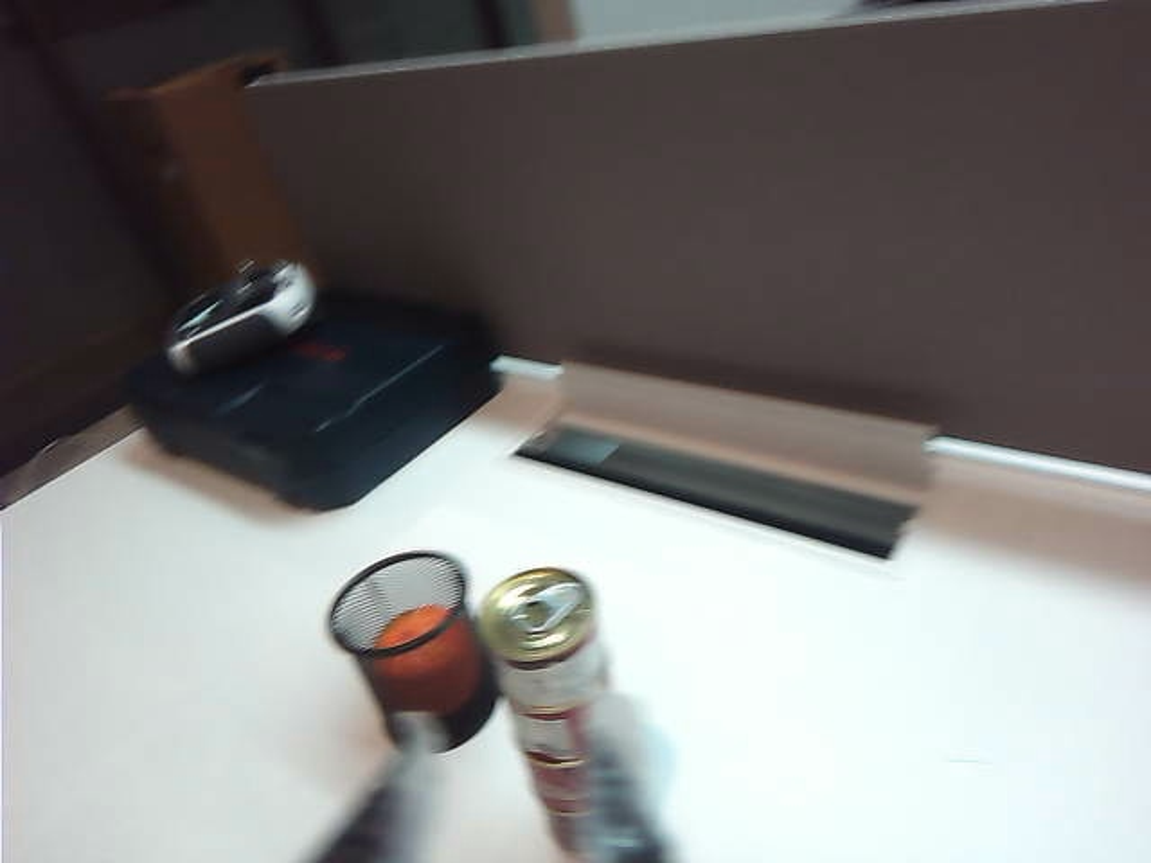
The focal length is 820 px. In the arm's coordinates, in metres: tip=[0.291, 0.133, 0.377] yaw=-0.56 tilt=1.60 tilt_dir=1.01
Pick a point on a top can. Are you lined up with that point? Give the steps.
Top can: at (536, 617)
Spot straight below the gripper: below the picture
Offset right in the picture ≈ -0.049 m
Offset up in the picture ≈ 0.211 m
Picture right, in the arm's axes = (cos(yaw), sin(yaw)) = (cos(-0.56), sin(-0.56)) = (0.847, -0.531)
Picture up, in the arm's axes = (-sin(yaw), cos(yaw)) = (0.531, 0.847)
Move = offset right × picture right + offset up × picture up = -0.049 × (0.847, -0.531) + 0.211 × (0.531, 0.847) = (0.071, 0.205) m
Goal = tip + move = (0.291, 0.133) + (0.071, 0.205) = (0.362, 0.338) m
Length of the move = √(0.071² + 0.205²) = 0.217 m
Lined up (within 0.02 m)? 0.217 ≥ 0.02, so no
